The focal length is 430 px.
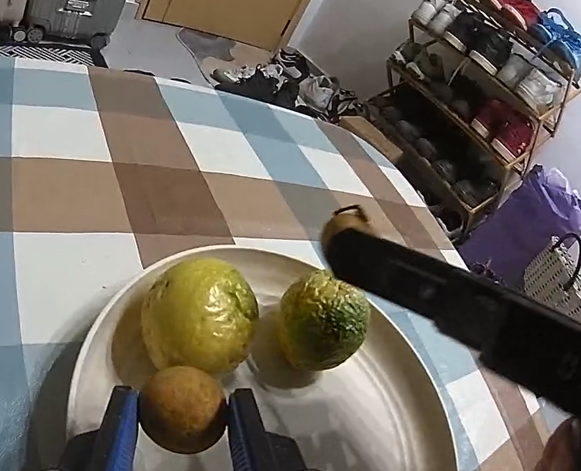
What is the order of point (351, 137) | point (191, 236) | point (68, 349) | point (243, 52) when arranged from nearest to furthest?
point (68, 349) < point (191, 236) < point (351, 137) < point (243, 52)

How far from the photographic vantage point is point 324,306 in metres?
0.194

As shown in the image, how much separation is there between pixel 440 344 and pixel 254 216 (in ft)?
0.570

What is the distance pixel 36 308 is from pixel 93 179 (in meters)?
0.100

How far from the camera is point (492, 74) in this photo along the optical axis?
1322mm

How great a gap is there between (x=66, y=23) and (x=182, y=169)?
1.380 m

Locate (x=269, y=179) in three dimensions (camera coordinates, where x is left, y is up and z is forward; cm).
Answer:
(1.6, 4.4, 33.6)

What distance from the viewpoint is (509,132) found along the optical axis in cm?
131.6

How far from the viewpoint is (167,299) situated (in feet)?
0.483

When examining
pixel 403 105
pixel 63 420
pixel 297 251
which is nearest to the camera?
pixel 63 420

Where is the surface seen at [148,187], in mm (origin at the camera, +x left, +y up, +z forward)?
(87, 31, 252)

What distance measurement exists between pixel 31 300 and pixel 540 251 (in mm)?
1351

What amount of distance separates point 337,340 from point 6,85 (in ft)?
0.956

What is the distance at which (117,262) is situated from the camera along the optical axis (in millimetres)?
200

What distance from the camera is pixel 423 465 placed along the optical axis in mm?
202

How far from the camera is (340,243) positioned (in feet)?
0.488

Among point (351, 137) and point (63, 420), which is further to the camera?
point (351, 137)

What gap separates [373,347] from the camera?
0.239 metres

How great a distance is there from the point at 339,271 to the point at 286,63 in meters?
2.147

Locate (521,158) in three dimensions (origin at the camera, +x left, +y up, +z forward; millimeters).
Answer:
(-841, 290, 1340)

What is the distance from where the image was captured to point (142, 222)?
0.230 meters

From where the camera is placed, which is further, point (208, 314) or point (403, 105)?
point (403, 105)

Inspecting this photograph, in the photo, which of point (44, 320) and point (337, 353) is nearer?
point (44, 320)
